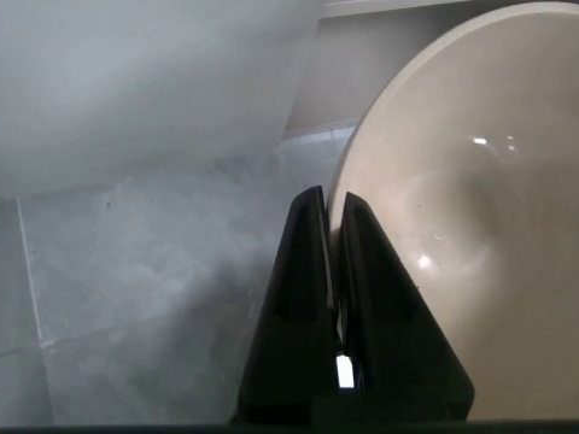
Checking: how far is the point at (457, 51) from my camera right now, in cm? approximately 12.1 centimeters
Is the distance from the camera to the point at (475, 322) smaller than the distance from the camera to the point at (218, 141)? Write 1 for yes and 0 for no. 1
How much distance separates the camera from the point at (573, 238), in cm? approximately 16.0 centimeters
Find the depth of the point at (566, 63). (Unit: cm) approximately 13.1 centimeters
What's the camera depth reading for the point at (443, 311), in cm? approximately 16.6 centimeters
